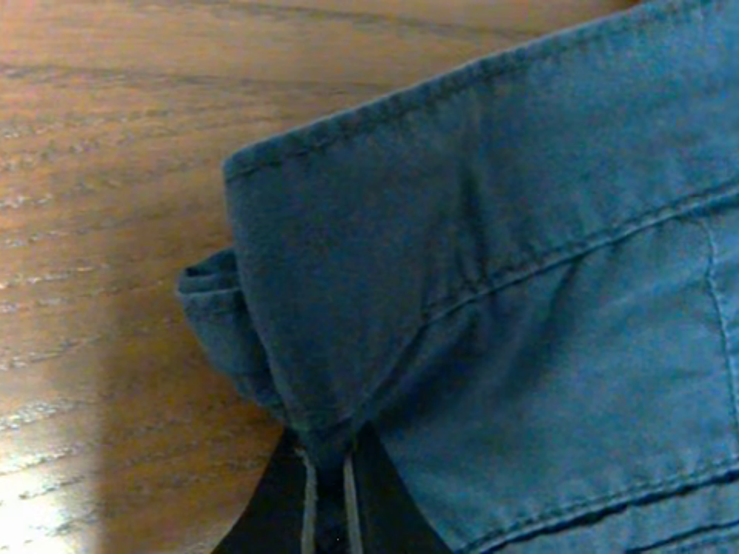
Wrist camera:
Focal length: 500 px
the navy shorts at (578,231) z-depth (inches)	4.9
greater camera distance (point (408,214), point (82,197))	point (408,214)
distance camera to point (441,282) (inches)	4.5
